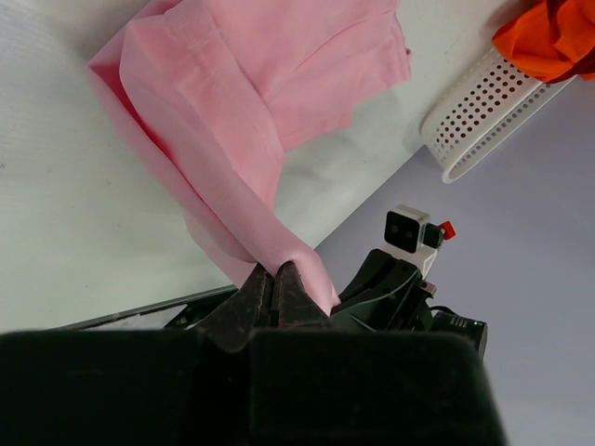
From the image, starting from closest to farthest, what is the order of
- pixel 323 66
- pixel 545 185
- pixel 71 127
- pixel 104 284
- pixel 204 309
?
pixel 71 127
pixel 323 66
pixel 104 284
pixel 204 309
pixel 545 185

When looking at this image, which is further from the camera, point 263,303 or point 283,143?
point 283,143

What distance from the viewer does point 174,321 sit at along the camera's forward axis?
22.75 inches

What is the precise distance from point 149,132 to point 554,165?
74.6 cm

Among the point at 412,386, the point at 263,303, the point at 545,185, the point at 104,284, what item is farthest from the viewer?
the point at 545,185

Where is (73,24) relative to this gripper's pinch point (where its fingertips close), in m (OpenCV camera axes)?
(-0.091, -0.106, 0.010)

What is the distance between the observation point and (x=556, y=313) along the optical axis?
669mm

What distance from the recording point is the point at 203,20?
18.7 centimetres

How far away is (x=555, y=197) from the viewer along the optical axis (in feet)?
2.188

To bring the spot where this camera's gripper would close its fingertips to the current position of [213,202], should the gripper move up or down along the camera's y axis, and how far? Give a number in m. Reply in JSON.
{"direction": "up", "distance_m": 0.027}

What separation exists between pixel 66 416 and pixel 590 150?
83.8cm

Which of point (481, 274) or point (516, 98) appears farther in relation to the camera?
point (481, 274)

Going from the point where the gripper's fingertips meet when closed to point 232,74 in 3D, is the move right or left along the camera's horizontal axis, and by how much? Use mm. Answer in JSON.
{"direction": "left", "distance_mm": 31}

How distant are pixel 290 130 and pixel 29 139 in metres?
0.198

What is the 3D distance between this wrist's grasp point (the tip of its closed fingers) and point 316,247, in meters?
0.742

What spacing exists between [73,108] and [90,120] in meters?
0.013

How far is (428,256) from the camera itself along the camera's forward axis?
15.11 inches

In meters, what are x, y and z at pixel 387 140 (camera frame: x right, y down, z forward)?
(0.146, -0.130, 0.550)

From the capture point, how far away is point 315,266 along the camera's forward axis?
16.5 cm

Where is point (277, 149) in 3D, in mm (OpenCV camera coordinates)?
(-11, -63, 299)

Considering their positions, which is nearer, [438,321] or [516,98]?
[438,321]

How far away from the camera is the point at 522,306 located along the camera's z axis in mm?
694

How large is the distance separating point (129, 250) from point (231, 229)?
0.228m

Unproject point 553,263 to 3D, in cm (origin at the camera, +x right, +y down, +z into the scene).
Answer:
(48.8, 6.8, 66.9)

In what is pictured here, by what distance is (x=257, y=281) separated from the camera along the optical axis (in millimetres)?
115

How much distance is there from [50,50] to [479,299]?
780 mm

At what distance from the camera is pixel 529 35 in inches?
16.95
